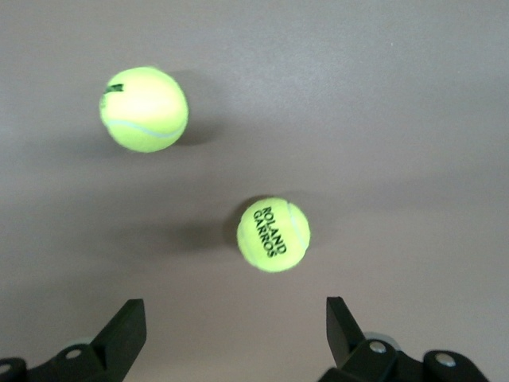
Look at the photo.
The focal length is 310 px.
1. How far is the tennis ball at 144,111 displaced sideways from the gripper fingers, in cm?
7.2 cm left
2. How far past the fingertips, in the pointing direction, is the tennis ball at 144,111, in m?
0.080 m
